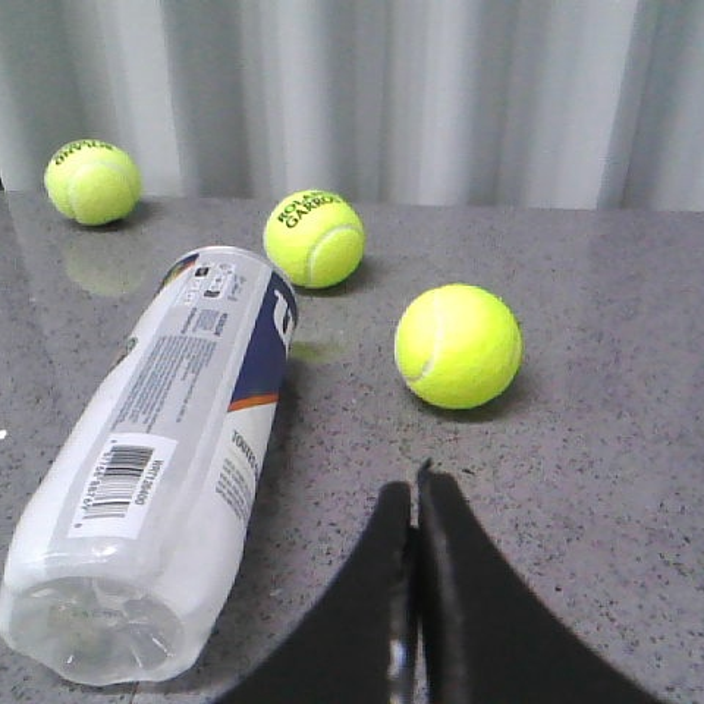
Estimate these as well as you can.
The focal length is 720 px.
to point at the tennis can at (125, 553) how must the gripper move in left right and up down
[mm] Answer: 89 millimeters left, 68 millimeters down
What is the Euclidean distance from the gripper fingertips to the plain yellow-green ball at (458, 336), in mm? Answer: 243 millimeters
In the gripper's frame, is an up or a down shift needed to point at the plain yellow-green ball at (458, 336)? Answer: Down
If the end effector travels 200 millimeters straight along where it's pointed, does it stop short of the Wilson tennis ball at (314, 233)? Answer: Yes
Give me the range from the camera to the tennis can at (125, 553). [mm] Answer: 220 millimeters
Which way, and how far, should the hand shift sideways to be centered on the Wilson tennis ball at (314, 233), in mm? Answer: 65 millimeters left
